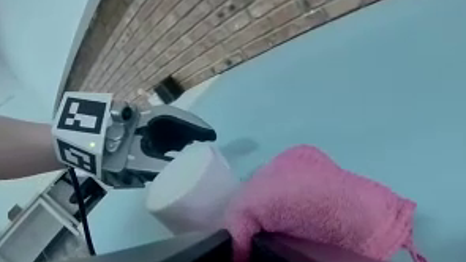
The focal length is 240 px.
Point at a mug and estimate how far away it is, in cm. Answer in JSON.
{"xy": [195, 190], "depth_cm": 19.3}
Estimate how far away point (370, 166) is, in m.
0.201
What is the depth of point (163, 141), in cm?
33.6
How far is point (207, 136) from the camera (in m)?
0.327
